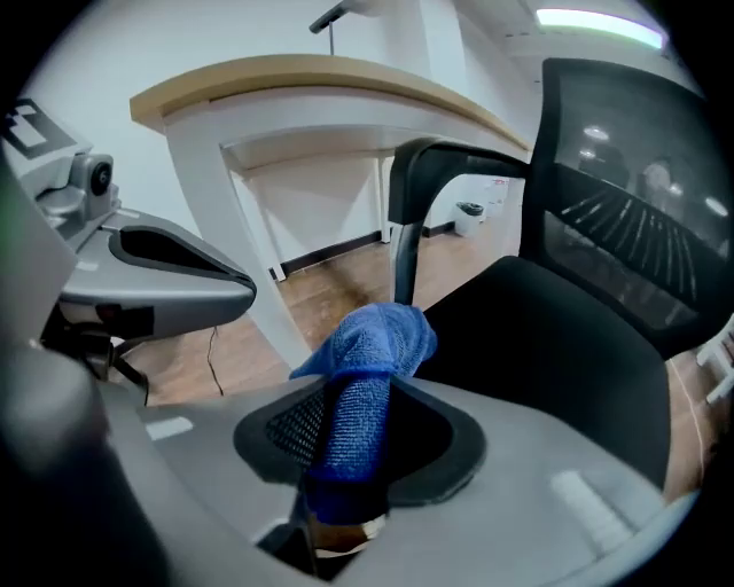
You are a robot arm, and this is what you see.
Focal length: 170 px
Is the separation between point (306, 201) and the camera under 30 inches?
no
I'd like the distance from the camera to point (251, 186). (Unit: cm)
80.9 centimeters
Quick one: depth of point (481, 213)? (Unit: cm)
133.4 centimeters
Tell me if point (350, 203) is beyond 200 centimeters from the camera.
no
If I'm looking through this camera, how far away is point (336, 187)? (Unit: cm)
108.7 centimeters
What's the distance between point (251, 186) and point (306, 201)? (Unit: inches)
14.1 inches
